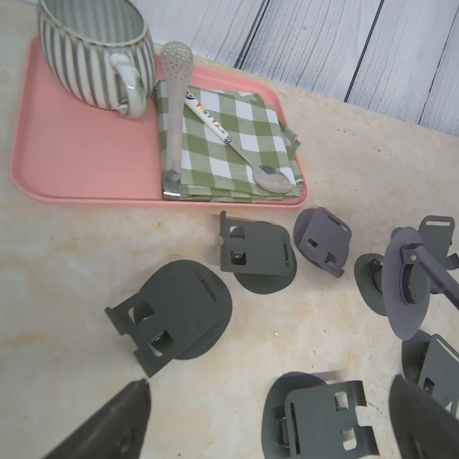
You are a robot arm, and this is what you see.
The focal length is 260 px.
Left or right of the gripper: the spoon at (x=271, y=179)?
Right
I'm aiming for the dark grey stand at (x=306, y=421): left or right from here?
Right
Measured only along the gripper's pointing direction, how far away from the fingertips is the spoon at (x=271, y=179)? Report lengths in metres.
0.254 m
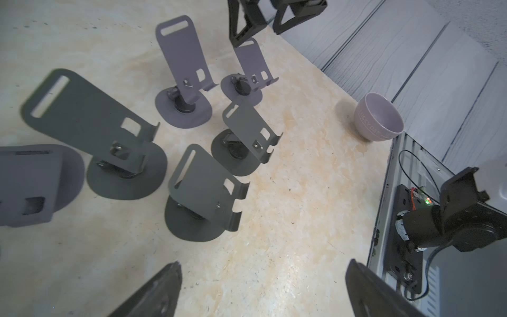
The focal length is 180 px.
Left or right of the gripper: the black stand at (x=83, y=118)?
Left
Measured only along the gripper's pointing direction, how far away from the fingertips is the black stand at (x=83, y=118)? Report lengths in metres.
0.091 m
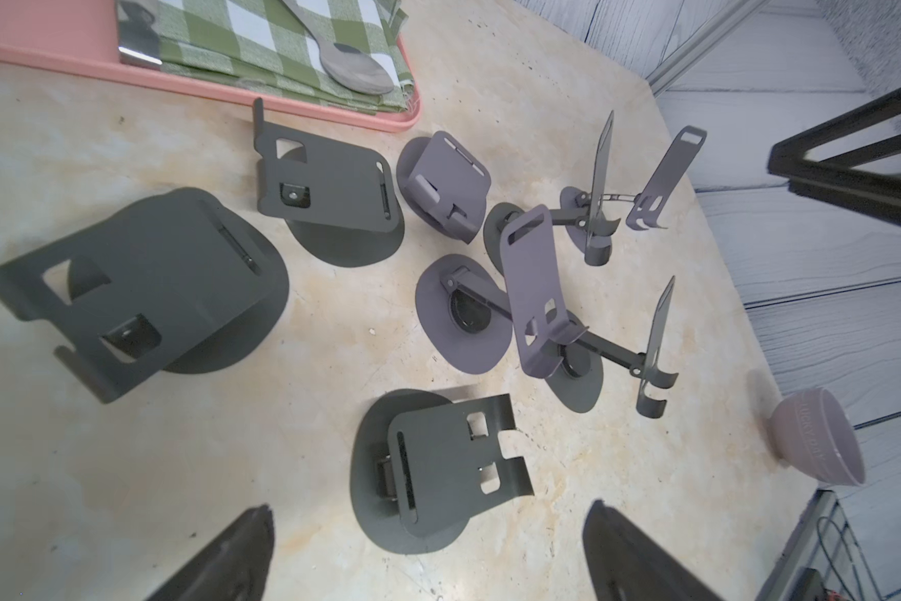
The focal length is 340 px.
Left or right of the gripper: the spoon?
Left
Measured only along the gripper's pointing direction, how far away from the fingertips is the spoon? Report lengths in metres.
0.219 m
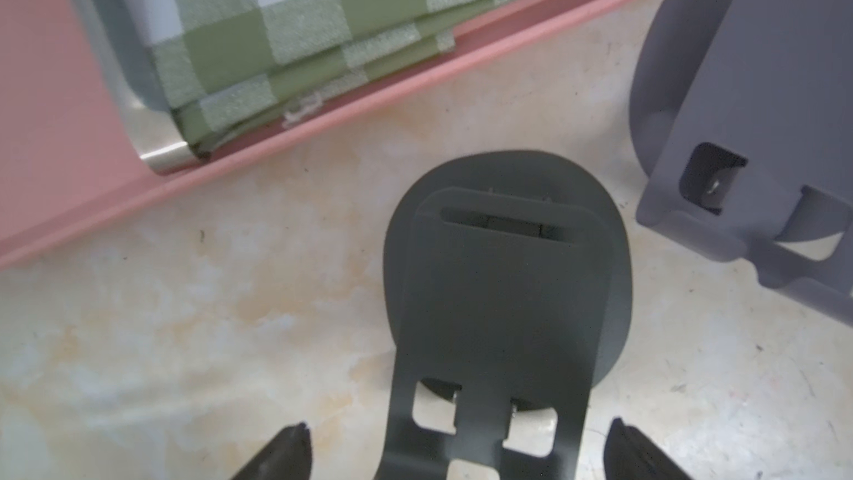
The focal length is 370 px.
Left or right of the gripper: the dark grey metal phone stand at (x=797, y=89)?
Right
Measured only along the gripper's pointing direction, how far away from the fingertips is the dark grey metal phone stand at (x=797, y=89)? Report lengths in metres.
0.036 m
